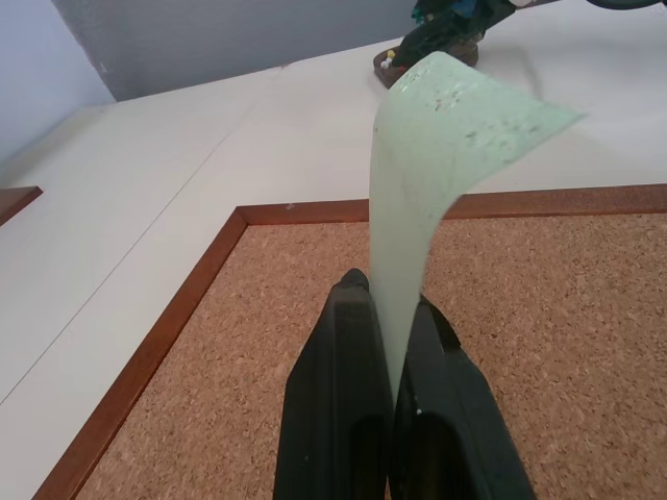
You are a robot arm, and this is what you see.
The actual distance between pixel [543, 360] and pixel [132, 373] is close to 0.171 m.
The actual distance between pixel [252, 124] and pixel [178, 346] is close to 0.284 m.
The actual distance between pixel [198, 166] and pixel [515, 288] is close to 0.306 m.
The z-distance from the camera to pixel [198, 166] is 0.377 m.
The range from the camera to pixel [501, 55] is 0.350 m.
The distance from the camera to pixel [178, 346] is 0.194 m.
Measured from the camera, pixel [543, 360] is 0.138 m away.
Looking through the camera, pixel [252, 124] is about 0.417 m away.
